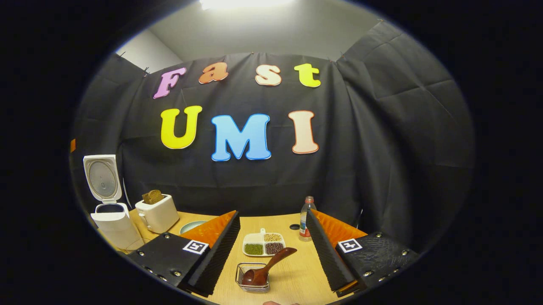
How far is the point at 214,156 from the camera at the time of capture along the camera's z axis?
0.791 metres

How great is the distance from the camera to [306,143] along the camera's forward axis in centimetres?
85.2

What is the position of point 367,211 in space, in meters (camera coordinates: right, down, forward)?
(0.547, 0.372, 0.578)

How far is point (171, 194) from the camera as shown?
0.721 m

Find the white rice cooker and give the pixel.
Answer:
(111, 224)

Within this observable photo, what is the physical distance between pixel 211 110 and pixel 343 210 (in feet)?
3.732

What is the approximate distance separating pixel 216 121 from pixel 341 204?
1004 mm

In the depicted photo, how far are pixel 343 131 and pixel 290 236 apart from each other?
30.09 inches

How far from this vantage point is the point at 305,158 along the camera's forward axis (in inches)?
33.47

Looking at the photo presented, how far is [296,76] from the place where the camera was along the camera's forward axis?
896 mm

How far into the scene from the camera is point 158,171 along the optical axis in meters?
0.704

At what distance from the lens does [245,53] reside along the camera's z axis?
86.2cm

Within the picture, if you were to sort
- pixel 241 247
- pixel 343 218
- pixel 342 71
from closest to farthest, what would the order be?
pixel 241 247 < pixel 343 218 < pixel 342 71

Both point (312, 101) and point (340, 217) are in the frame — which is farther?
point (312, 101)

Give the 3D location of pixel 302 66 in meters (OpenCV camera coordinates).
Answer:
(0.253, -0.841, 0.902)

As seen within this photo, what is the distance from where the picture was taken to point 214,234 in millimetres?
87

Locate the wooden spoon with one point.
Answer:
[266, 267]

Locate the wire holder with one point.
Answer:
(254,289)

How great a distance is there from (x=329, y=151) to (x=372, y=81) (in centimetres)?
62.2

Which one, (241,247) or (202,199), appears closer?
(241,247)
